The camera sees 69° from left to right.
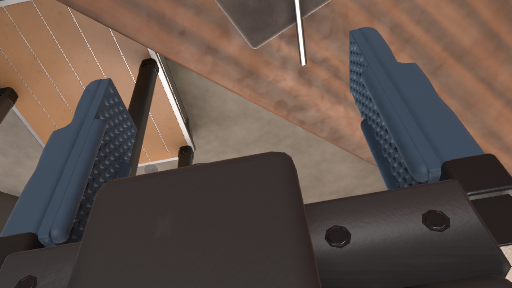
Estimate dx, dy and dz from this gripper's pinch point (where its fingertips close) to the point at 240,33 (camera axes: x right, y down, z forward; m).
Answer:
(-0.013, -0.129, 0.366)

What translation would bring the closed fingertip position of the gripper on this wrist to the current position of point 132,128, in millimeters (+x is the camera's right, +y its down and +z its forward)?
(-44, 19, 5)

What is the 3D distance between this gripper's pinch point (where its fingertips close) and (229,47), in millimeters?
410

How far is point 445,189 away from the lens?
0.072 metres

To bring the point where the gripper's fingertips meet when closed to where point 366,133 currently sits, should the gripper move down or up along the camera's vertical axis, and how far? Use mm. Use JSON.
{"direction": "down", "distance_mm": 22}

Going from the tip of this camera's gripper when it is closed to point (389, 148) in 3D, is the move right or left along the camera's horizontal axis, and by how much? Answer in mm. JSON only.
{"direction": "right", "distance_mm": 50}

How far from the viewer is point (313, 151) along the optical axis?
1.810 meters

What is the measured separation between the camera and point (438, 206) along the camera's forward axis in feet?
0.228

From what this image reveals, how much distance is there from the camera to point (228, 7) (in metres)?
0.492

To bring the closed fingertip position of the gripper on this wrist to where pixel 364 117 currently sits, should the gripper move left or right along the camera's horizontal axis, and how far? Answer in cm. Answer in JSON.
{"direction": "right", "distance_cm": 5.0}

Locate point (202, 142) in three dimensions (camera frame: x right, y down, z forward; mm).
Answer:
(-245, -7, 1716)

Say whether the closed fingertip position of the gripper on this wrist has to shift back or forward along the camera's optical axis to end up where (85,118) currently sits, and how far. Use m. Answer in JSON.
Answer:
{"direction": "back", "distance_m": 0.025}

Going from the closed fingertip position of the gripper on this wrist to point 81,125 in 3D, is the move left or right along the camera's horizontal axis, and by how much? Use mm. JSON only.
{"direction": "left", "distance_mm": 50}

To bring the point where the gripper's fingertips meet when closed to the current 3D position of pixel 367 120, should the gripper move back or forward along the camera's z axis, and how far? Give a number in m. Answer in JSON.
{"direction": "back", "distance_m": 0.019}

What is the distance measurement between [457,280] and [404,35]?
56.3cm

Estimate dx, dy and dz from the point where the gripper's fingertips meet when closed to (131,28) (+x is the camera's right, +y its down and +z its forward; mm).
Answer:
(-163, -134, 362)

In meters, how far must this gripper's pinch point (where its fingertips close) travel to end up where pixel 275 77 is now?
0.443

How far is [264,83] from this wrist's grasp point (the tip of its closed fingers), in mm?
446

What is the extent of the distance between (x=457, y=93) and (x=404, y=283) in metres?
0.671

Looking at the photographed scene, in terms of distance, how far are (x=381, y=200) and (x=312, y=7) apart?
0.472 meters
